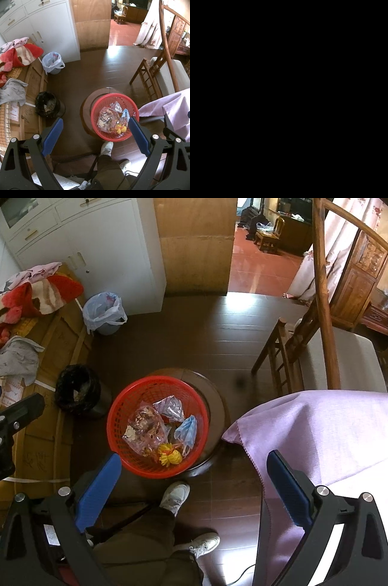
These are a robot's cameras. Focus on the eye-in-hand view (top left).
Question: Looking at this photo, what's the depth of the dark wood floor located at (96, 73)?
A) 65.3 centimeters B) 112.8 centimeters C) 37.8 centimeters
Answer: B

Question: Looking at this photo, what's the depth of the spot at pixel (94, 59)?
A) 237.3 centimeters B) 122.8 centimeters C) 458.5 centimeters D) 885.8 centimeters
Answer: B

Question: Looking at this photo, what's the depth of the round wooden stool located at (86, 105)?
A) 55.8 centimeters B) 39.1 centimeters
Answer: A

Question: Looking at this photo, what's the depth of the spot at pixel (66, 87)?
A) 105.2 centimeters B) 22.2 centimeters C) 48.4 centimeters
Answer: A

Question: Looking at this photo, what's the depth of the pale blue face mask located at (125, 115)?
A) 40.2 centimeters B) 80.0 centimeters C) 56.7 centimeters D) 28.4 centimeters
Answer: A

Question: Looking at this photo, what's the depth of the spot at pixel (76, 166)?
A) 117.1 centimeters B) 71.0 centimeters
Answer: B

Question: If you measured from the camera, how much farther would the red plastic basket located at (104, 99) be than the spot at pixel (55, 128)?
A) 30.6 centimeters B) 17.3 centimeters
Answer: A

